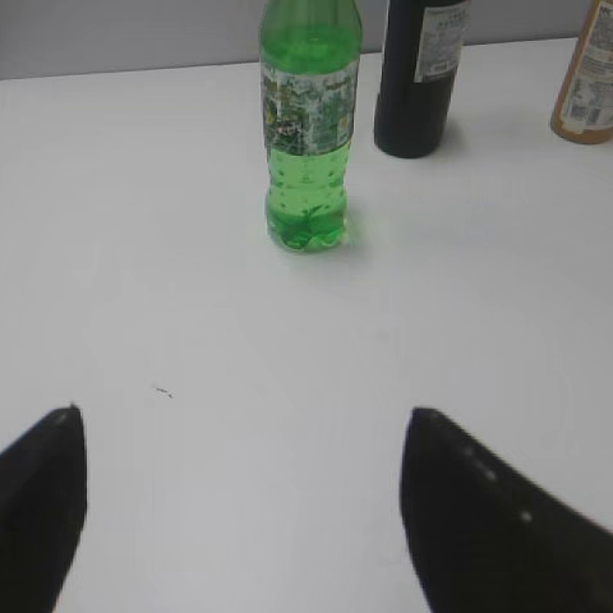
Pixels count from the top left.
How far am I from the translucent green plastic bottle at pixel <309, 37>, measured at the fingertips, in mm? 294 millimeters
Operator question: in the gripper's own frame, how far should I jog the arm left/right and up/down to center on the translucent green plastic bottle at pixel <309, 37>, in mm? right 41 millimeters, up 81 millimeters
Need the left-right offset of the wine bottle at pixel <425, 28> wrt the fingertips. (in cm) right 13.7 centimeters
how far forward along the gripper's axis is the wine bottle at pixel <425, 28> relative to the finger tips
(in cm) 39.2 centimeters
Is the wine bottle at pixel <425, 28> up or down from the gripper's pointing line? up
